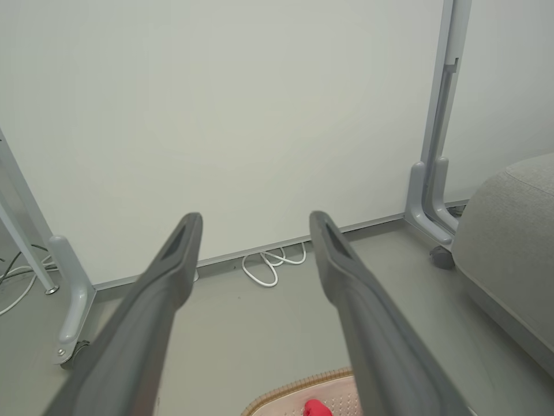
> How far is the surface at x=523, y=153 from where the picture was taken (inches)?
34.8 in.
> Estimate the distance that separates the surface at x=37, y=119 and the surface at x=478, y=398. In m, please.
Around 0.963 m, point to point.
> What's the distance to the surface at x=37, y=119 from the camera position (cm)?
I'd say 50.9 cm.
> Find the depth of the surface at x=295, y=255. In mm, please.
Around 870 mm.
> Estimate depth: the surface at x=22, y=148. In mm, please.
Roughly 525 mm.
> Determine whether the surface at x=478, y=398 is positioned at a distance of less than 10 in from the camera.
no
